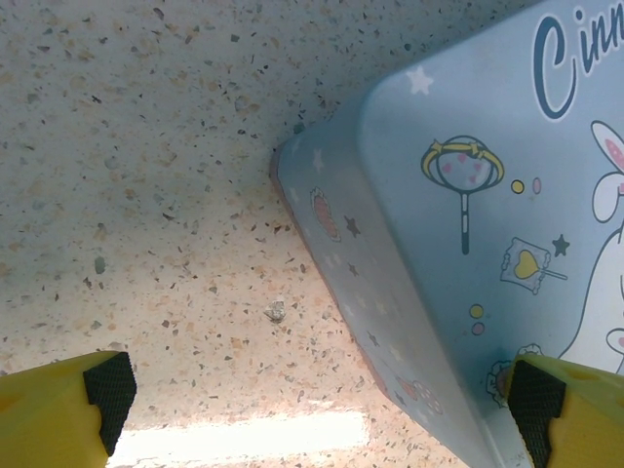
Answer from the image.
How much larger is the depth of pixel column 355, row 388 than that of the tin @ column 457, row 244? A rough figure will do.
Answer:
roughly 3 in
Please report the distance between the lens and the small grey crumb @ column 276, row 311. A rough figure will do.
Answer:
roughly 6 in
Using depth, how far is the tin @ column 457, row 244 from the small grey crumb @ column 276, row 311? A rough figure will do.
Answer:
roughly 3 in
